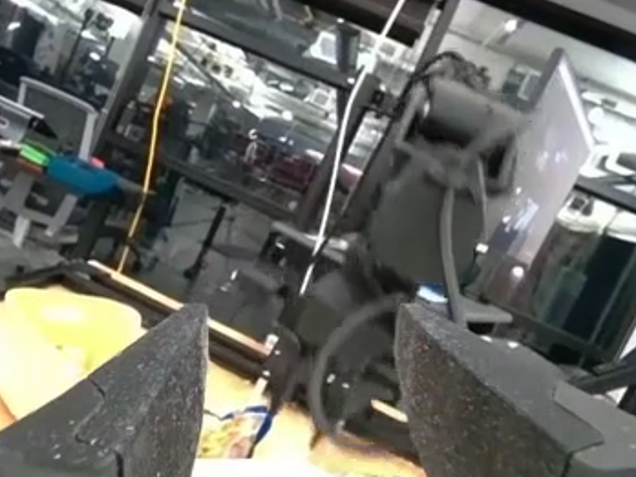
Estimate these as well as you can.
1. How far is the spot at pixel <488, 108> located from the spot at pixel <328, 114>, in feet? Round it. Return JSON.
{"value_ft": 10}
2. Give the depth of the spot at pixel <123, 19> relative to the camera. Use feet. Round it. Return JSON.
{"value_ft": 11}
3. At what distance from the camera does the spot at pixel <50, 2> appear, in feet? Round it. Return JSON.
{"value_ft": 10}
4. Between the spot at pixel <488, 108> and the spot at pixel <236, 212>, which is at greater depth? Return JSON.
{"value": "spot at pixel <236, 212>"}
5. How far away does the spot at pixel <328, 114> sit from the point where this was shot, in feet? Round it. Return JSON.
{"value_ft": 11}
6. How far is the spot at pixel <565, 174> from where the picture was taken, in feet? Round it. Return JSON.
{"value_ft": 5}
